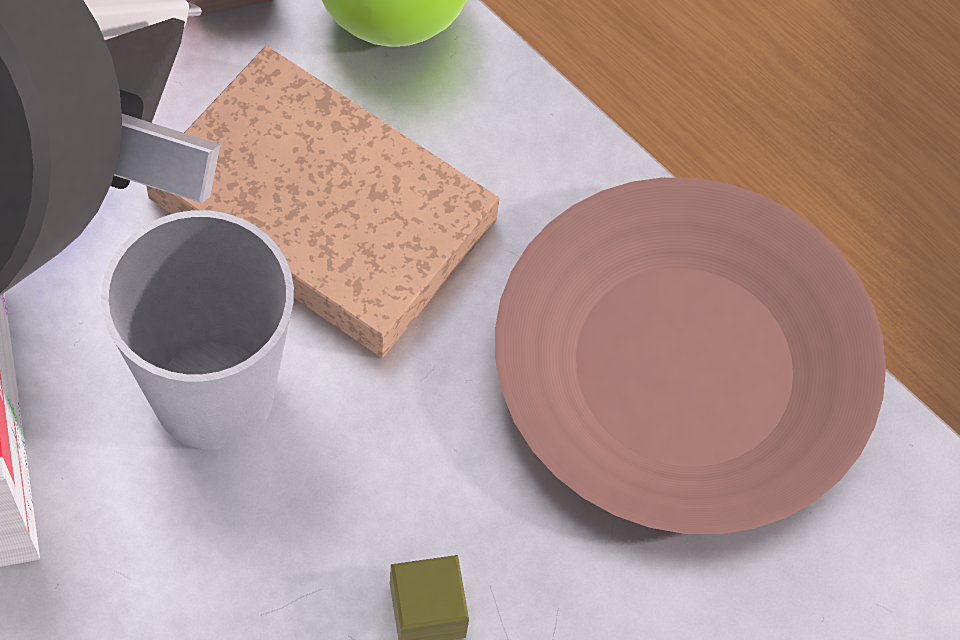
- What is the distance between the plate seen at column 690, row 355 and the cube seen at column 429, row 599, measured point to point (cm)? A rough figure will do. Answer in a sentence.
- The straight-line distance between the plate seen at column 690, row 355 and the cube seen at column 429, row 599 is 17cm.
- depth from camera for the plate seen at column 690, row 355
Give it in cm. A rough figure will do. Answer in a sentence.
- The depth of the plate seen at column 690, row 355 is 89cm.
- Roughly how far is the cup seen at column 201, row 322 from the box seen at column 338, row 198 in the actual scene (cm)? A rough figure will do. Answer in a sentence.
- A string stretched from the cup seen at column 201, row 322 to the box seen at column 338, row 198 would measure 8cm.
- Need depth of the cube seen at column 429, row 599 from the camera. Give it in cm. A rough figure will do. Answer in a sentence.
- From the viewpoint of this photo, the cube seen at column 429, row 599 is 81cm away.
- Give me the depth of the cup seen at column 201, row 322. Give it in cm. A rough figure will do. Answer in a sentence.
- Relative to the camera, the cup seen at column 201, row 322 sits at a depth of 87cm.
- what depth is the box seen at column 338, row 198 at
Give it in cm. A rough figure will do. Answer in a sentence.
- In this image, the depth of the box seen at column 338, row 198 is roughly 89cm.
